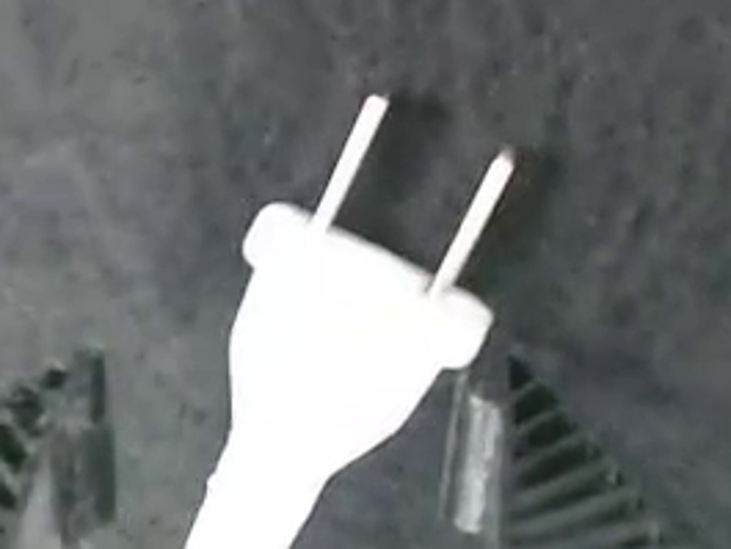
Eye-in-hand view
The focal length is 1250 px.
(1) Camera distance of the point at (514, 260)?
Solution: Looks like 123mm.
(2) How far from the camera would you say the point at (693, 211) is?
Solution: It's 120mm away.
(3) How far does the point at (646, 227) lie from the point of view of this shot?
Solution: 121mm from the camera.
(4) Give the depth of the point at (51, 329) relative to the camera.
Solution: It's roughly 132mm from the lens.
(5) Tell me the distance from the viewpoint to the point at (608, 329).
Solution: 125mm from the camera.
(6) Report the depth value at the point at (448, 379).
Solution: Estimated at 127mm.
